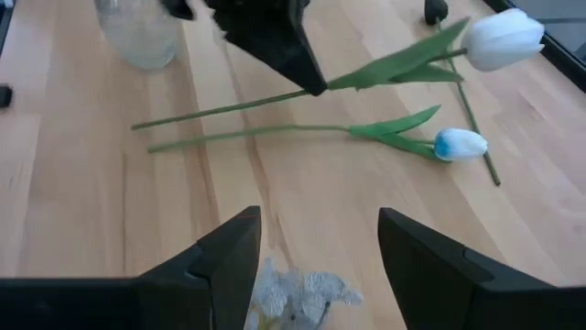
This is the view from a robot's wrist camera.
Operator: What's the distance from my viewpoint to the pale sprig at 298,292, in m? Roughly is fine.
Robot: It's 0.18m away.
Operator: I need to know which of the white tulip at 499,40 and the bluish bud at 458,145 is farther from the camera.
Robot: The bluish bud is the more distant one.
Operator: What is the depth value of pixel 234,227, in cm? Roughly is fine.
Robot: Close to 8cm.
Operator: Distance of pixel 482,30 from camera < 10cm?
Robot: No.
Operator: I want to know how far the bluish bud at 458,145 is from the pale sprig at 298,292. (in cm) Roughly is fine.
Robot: Straight line: 21cm.
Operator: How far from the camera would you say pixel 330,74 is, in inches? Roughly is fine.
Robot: It's roughly 14in from the lens.
